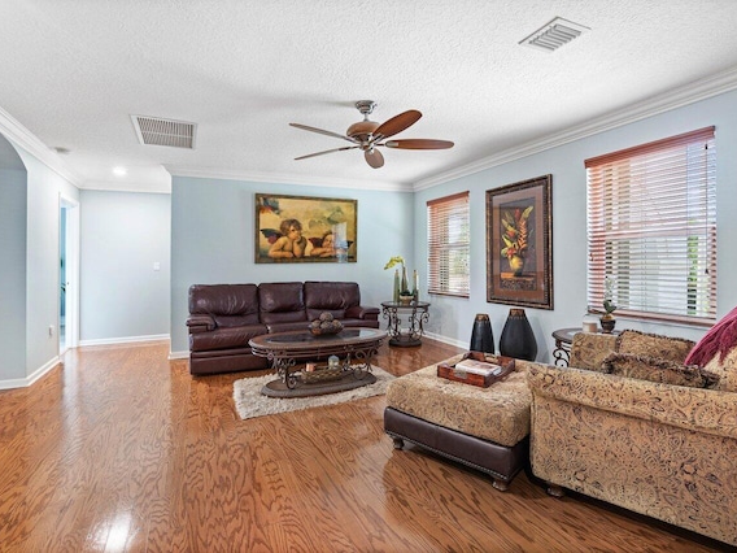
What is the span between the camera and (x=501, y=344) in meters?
4.36

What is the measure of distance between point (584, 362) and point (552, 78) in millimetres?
2007

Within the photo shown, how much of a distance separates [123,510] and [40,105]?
3222 millimetres

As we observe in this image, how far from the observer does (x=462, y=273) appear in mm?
5571

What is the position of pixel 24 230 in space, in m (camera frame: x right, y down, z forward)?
(-3.46, -0.46, 3.80)

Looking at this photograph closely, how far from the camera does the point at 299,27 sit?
7.18 feet

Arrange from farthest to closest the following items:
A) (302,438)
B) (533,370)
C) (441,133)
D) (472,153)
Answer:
1. (472,153)
2. (441,133)
3. (302,438)
4. (533,370)

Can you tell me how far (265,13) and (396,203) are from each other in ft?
15.0

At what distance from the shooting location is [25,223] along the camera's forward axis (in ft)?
12.5

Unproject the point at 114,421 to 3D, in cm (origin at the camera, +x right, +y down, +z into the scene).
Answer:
(-198, 112, 297)

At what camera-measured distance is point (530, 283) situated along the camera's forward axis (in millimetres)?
4445

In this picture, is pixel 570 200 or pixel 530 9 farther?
pixel 570 200

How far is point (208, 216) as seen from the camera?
5.31 m

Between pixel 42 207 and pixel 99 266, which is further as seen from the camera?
pixel 99 266

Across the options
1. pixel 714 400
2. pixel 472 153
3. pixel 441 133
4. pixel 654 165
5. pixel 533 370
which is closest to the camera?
pixel 714 400

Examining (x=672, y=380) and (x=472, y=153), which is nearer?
(x=672, y=380)

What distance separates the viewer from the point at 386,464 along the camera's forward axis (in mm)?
2374

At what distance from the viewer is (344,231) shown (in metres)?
6.08

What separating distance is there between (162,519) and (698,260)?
3.92 metres

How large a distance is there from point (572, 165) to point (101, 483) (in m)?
4.59

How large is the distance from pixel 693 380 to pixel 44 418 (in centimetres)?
420

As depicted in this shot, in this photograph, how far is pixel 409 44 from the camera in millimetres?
2388

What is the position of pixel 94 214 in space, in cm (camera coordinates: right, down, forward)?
(-419, -94, 581)
